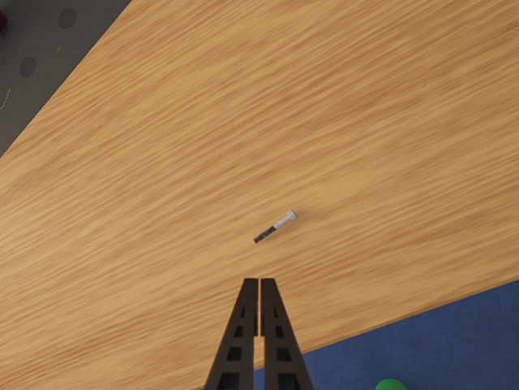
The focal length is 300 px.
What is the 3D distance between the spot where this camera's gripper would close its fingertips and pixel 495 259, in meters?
0.097

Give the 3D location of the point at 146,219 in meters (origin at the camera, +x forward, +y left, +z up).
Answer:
(0.166, 0.063, -0.014)

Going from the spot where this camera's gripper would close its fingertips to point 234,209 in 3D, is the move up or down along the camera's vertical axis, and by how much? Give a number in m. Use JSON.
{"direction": "up", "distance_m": 0.030}

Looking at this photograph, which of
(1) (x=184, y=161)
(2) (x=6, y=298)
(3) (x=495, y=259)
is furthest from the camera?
(2) (x=6, y=298)

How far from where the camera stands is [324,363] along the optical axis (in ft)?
2.896

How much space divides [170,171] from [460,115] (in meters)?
0.143

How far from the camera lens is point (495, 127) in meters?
0.126

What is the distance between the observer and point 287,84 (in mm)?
151

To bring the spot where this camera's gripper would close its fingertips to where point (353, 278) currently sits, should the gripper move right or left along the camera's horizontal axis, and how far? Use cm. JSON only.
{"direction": "right", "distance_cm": 4.2}

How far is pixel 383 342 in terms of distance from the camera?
846mm

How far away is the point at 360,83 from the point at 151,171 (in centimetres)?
11.8

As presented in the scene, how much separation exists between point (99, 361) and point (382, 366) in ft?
2.931

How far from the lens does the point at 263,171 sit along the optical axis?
151mm

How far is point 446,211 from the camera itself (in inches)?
5.03

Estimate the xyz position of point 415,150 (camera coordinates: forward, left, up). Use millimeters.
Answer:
(133, -70, 20)

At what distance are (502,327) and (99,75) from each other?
102.9 centimetres

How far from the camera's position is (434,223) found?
0.129 m

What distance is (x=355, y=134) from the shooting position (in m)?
0.140

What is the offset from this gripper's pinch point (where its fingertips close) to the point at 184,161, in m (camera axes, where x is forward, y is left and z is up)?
(0.045, 0.041, 0.055)

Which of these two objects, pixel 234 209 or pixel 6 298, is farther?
pixel 6 298

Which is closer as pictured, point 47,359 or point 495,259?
point 495,259

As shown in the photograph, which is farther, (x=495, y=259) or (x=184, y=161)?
(x=184, y=161)

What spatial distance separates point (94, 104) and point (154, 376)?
159mm

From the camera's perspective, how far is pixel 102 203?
0.574 feet

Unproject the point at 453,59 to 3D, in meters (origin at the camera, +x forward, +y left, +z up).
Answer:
(0.132, -0.086, 0.060)

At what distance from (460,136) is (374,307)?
83mm

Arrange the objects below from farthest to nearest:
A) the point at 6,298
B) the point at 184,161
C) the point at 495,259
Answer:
the point at 6,298, the point at 184,161, the point at 495,259
